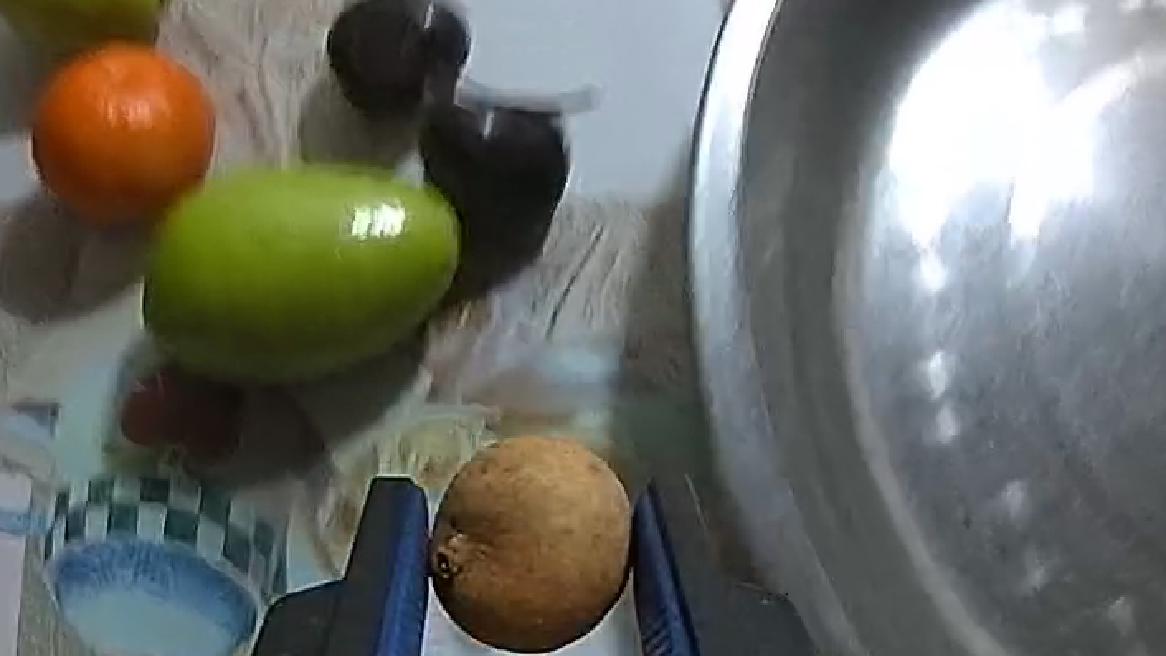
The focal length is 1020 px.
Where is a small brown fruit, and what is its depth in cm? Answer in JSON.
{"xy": [537, 518], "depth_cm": 11.7}
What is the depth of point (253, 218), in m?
0.161
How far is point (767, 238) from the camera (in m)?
0.156
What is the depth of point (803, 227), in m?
0.166
